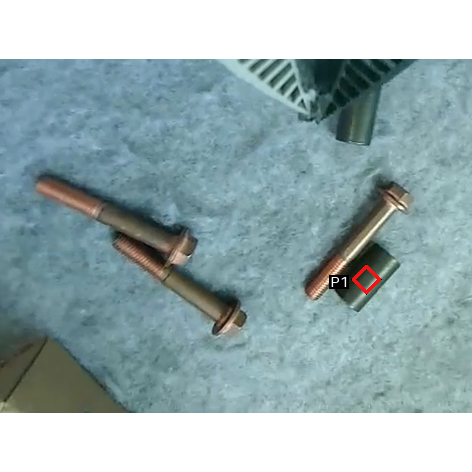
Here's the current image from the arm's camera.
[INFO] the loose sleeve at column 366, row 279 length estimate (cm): 3.5
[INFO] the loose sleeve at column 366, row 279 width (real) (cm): 2.0
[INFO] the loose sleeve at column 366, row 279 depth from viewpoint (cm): 23.0
